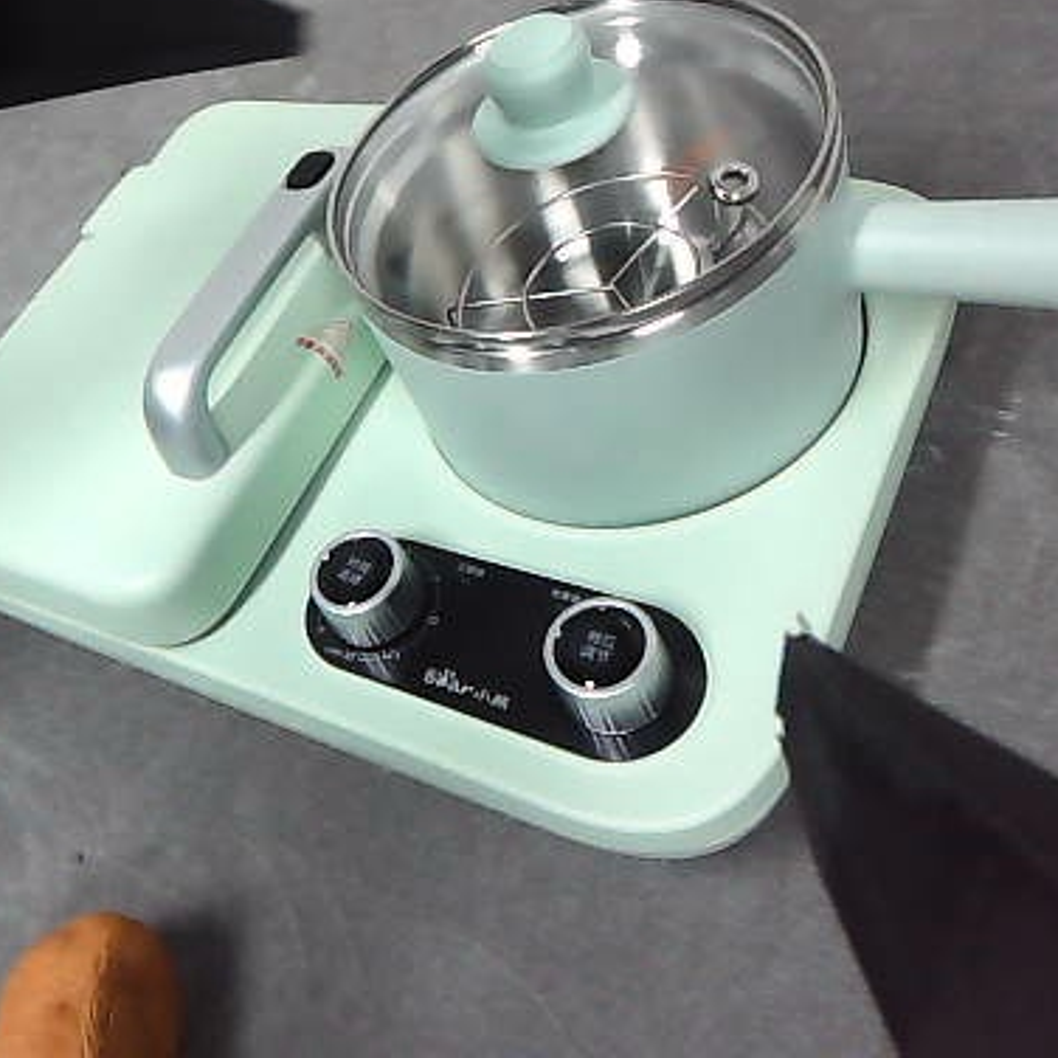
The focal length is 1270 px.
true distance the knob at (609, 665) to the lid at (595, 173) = 14.3 cm
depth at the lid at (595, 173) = 37.5 cm
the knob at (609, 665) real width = 3.2 cm
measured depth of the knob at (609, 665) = 35.7 cm
